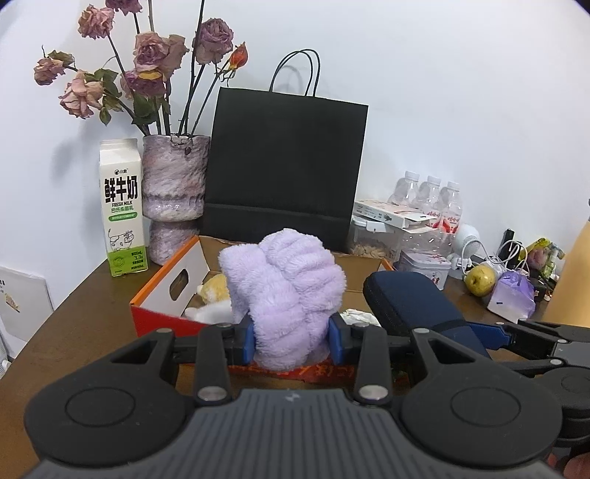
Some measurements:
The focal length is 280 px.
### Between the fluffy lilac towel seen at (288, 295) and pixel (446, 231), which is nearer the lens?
The fluffy lilac towel seen at (288, 295).

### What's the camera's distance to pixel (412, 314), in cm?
About 16 centimetres.

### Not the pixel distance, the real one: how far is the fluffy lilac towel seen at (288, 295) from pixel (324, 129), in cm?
About 36 centimetres.

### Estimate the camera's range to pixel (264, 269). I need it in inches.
About 6 inches.

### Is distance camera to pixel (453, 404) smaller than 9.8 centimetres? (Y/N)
Y.

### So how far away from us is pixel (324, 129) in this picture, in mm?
About 417 millimetres.

